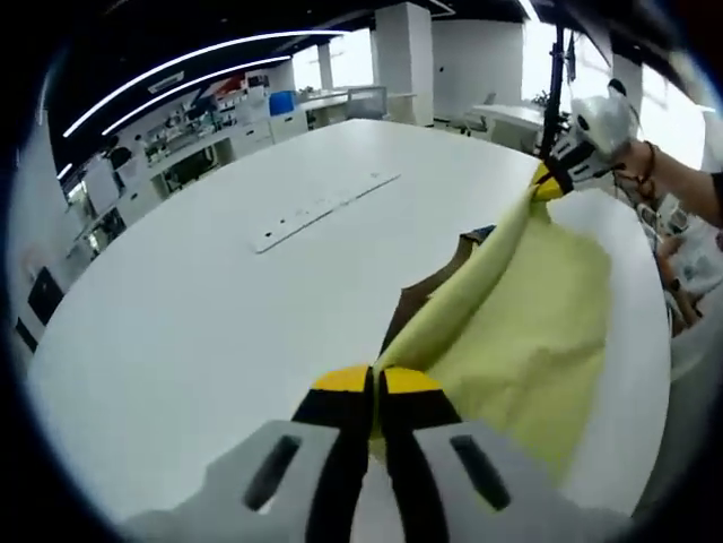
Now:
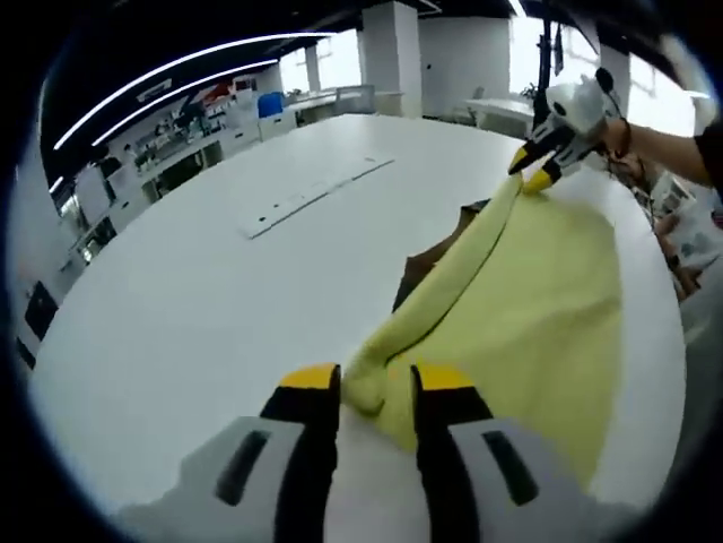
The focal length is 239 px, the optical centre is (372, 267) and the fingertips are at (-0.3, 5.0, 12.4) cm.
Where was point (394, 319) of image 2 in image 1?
[393, 348]
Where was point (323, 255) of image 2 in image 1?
[326, 279]
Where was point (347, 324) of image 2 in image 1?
[342, 351]
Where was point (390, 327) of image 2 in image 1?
[390, 355]
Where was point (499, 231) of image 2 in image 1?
[505, 261]
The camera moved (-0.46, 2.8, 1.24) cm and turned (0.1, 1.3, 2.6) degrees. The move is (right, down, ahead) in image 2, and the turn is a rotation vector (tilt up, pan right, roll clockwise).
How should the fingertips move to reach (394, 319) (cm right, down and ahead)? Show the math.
In image 1: (393, 348)
Lens distortion: too large to triangulate
Depth ≈ 15.2 cm
Right of the camera = (x - centre x) * depth / focal length = (394 - 372) * 15.2 / 239 = 1.4 cm
Down from the camera = (y - centre y) * depth / focal length = (319 - 267) * 15.2 / 239 = 3.3 cm
From the fingertips = (right, down, depth) - fingertips = (1.4, 3.3, 15.2) - (-0.3, 5.0, 12.4) = (1.7, -1.7, 2.8) cm
Is that point where the fingertips would close? no
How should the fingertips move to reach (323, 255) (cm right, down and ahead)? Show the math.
In image 1: (326, 279)
Lens distortion: small
With the camera's turn undone = (326, 279) rotated by (-0.1, -1.3, -2.6) degrees = (321, 282)
Shift in y = 282 - 255 = 27 px
Pixels from centre = 282 - 267 = 15 px
Depth = (focal length * move down - pixels from centre * move ahead) / shift = (239 * 2.8 - 15 * 1.24) / 27 = (669.2 - 18.6) / 27 = 650.6 / 27 = 24.1 cm
Right of the camera = (x - centre x) * depth / focal length = (323 - 372) * 24.1 / 239 = -4.9 cm
Down from the camera = (y - centre y) * depth / focal length = (255 - 267) * 24.1 / 239 = -1.2 cm
From the fingertips = (right, down, depth) - fingertips = (-4.9, -1.2, 24.1) - (-0.3, 5.0, 12.4) = (-4.6, -6.2, 11.7) cm
Is that point where the fingertips would close? no
